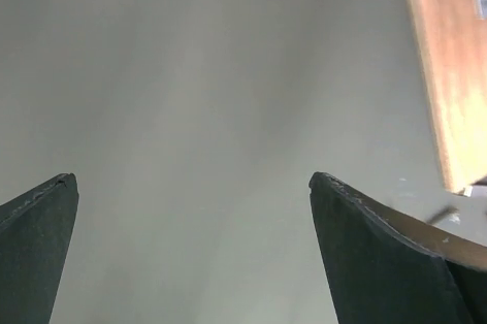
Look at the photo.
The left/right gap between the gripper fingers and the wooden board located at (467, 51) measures 27.5 cm to the right.
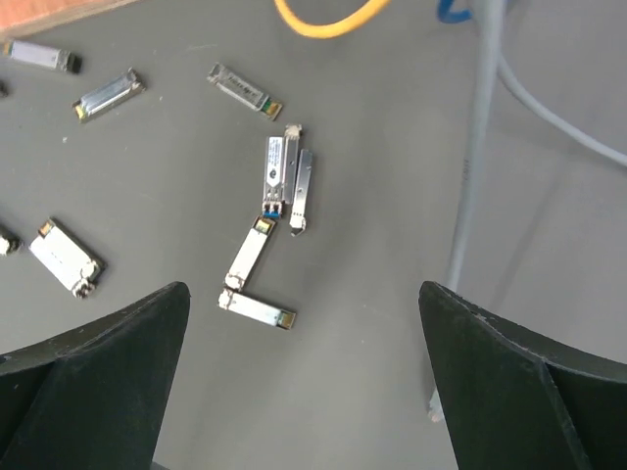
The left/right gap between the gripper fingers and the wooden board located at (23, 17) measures 20.4 cm to the left.
